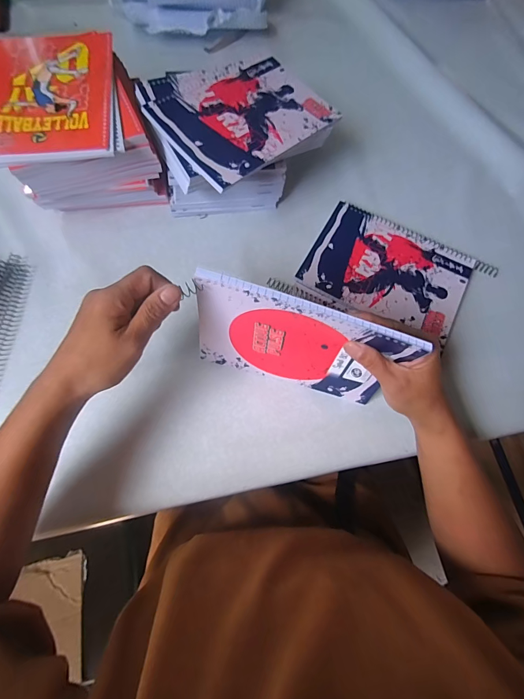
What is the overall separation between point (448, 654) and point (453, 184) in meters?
0.553

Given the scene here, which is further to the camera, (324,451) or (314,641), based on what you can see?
(324,451)

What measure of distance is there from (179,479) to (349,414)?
197mm

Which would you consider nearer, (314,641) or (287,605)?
(314,641)

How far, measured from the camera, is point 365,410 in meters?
0.396

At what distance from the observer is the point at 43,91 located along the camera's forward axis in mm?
377

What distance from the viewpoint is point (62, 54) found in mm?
397

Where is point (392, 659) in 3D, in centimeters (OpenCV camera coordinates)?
(7.9, 18.9, 21.8)

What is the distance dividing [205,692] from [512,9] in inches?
44.80

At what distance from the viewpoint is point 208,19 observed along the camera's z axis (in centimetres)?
55.5

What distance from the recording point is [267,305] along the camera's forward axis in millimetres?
290

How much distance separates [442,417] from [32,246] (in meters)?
0.516

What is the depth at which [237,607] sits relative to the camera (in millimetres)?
242

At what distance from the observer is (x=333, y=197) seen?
19.68 inches

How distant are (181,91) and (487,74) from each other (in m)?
0.605

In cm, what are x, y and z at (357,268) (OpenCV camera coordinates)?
(12.3, -10.5, 44.7)

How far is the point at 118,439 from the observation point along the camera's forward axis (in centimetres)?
37.2

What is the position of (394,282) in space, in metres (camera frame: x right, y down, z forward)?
(0.169, -0.086, 0.443)

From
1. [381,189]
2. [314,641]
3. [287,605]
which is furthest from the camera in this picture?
[381,189]

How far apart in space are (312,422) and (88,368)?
0.785 feet

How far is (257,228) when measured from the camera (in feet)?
1.550

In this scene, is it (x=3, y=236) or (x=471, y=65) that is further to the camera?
(x=471, y=65)

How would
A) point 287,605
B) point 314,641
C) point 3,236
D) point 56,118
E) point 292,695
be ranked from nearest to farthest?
point 292,695
point 314,641
point 287,605
point 56,118
point 3,236
